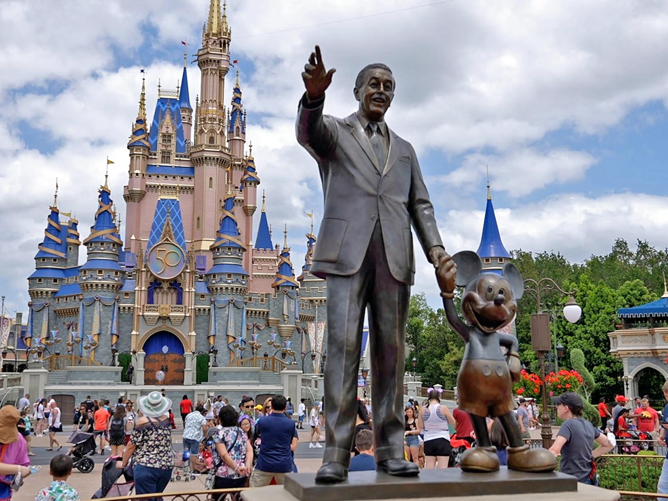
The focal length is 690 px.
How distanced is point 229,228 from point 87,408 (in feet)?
98.5

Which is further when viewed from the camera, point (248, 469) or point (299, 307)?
point (299, 307)

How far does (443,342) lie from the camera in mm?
53016

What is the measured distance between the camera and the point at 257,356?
49886mm

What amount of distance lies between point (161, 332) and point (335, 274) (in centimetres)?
4638

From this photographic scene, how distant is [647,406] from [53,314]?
145ft

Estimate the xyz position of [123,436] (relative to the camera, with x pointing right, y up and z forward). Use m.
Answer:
(-3.26, -2.87, 10.67)

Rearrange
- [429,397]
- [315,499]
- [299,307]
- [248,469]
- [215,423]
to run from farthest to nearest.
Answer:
[299,307] > [215,423] > [429,397] > [248,469] > [315,499]

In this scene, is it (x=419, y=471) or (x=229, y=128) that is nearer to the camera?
(x=419, y=471)

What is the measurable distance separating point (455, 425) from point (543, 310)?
26.4 metres

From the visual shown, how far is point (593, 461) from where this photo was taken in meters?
6.35

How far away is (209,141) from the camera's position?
56.0 m

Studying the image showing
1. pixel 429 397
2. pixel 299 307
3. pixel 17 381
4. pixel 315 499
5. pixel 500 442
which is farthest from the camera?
pixel 299 307

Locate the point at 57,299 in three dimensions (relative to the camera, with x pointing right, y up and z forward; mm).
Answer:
(-20022, -3554, 49913)

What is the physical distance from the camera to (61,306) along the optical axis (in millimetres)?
49319

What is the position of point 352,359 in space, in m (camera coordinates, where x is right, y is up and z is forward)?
(0.11, -0.64, 4.06)

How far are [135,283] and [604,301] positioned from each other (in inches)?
1256

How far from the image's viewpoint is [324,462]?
12.7 feet

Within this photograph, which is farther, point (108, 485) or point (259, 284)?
point (259, 284)

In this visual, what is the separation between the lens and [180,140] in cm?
5949

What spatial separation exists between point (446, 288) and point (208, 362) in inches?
1766

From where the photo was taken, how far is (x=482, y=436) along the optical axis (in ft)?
13.3

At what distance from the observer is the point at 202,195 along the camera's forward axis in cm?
5543
